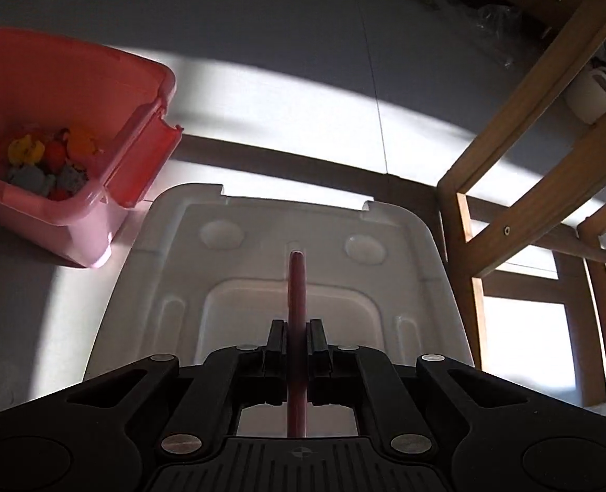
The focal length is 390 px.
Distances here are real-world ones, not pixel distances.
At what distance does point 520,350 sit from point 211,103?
0.58m

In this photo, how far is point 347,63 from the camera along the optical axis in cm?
67.5

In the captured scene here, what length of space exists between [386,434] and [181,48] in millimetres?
673

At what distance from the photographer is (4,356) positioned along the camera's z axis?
0.31 meters

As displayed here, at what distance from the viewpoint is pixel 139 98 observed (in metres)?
0.36

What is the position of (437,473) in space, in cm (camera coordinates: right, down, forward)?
(2.0, 3.4, 4.9)

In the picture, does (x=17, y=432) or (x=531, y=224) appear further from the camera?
(x=531, y=224)

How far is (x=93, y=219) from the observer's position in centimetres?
31.0

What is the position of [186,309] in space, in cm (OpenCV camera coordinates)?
(-5.5, 3.0, 17.6)

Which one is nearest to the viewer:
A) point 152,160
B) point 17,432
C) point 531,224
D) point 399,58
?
point 17,432

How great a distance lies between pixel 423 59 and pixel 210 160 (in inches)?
22.48

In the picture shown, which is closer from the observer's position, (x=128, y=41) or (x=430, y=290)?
(x=430, y=290)

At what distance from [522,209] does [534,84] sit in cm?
14.9

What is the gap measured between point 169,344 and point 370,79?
64.6 centimetres

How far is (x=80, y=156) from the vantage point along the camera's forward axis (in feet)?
1.30

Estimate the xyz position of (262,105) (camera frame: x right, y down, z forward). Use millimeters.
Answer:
(-60, -211, 562)

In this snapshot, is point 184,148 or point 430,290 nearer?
point 430,290

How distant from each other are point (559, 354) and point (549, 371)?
41 millimetres

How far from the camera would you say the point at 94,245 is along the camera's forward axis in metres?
0.34

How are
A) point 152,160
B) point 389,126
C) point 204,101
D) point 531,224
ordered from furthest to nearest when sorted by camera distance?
point 389,126, point 204,101, point 531,224, point 152,160

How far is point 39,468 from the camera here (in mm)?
42

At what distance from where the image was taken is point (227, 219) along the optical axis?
0.22 metres

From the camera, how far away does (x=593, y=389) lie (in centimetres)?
49.7
